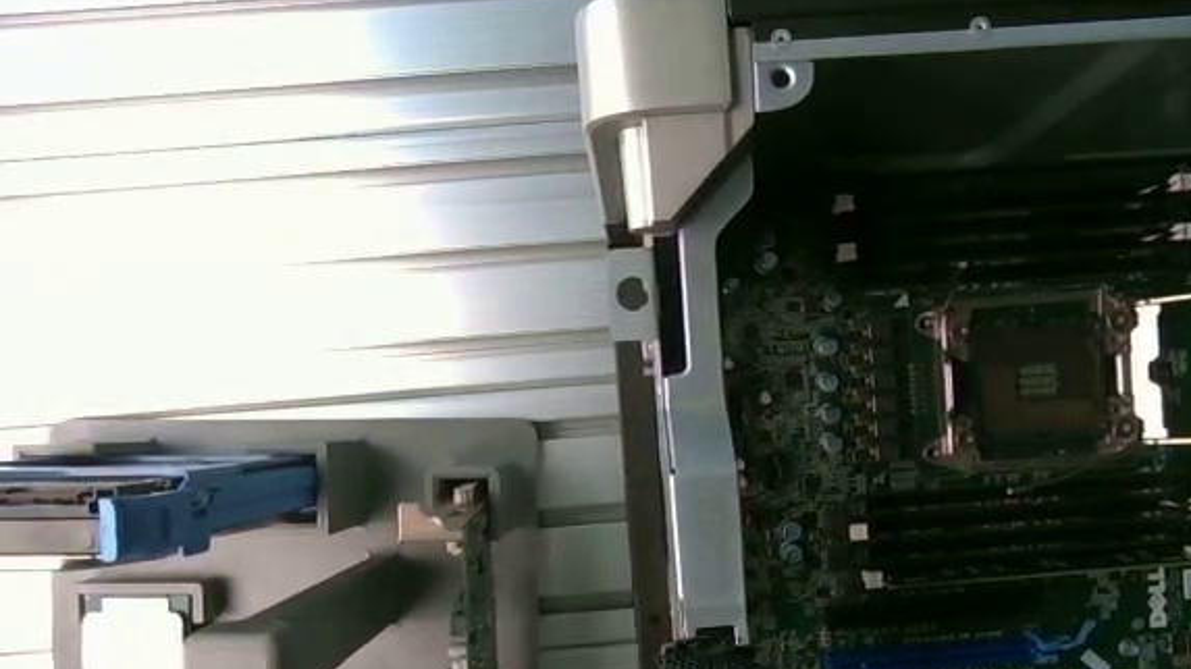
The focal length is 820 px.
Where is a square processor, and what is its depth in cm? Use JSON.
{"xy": [1031, 375], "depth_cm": 35.1}
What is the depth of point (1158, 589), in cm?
35.7
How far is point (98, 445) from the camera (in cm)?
34.2
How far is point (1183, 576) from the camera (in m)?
0.36
